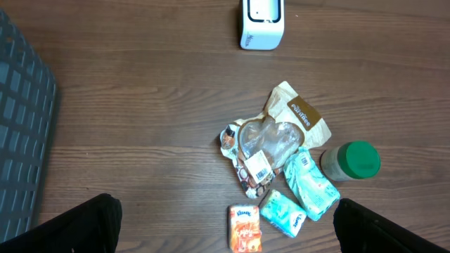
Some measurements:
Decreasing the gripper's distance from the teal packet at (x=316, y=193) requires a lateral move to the right.
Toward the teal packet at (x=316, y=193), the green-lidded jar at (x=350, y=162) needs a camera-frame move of 4.4 cm to the left, 6.3 cm down and 3.5 cm forward.
